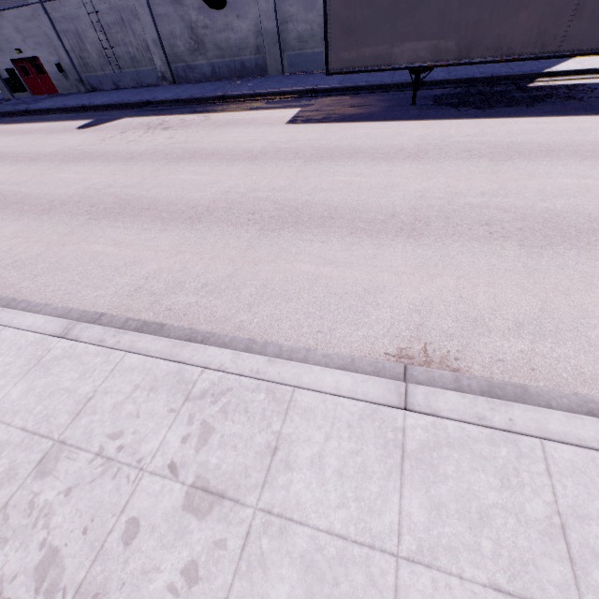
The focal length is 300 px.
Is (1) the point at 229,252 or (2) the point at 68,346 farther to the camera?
(1) the point at 229,252

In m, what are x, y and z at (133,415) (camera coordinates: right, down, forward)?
(-1.97, 1.37, 3.56)

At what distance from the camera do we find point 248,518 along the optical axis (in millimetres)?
2717

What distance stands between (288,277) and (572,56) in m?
12.4

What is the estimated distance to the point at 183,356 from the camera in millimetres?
4059

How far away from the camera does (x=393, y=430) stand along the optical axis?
3109 millimetres

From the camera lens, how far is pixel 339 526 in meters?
2.60

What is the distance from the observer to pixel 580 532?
2.40 metres

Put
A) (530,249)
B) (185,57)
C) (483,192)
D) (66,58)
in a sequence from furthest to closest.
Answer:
(66,58) → (185,57) → (483,192) → (530,249)

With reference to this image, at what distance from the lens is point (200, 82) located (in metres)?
19.9

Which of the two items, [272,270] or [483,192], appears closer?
[272,270]

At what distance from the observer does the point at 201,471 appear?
304 centimetres

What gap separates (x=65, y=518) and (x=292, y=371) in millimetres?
2620

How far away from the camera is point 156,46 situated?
19422 mm

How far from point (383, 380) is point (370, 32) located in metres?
12.8

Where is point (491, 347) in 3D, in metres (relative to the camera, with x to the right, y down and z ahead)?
(2.54, 0.64, 3.95)

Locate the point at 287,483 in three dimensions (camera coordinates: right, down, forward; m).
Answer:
(-0.11, 1.77, 2.88)

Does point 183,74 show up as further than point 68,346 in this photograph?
Yes

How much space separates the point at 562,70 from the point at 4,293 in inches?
779

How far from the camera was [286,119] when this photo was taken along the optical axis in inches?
494

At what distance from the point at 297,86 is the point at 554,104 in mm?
11280

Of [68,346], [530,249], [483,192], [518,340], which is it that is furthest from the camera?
[483,192]

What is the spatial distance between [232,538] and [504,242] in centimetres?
598
